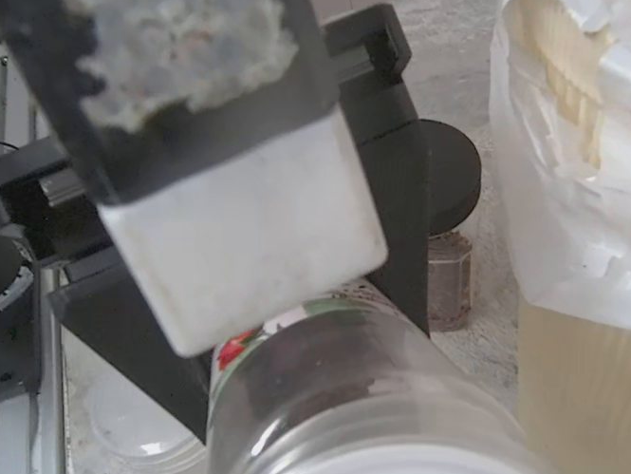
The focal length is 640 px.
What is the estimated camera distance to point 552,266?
6.95 inches

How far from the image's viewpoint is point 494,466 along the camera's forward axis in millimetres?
75

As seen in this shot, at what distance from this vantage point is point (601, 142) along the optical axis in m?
0.147

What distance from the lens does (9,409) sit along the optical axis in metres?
0.480

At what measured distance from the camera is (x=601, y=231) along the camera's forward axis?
0.165 m

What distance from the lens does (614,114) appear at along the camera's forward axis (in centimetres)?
13.6

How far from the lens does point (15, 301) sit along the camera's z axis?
52.9 centimetres

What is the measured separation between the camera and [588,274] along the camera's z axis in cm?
17.1

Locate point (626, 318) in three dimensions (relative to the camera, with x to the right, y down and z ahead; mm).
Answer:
(86, 21, 165)

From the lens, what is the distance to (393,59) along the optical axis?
16.1 cm
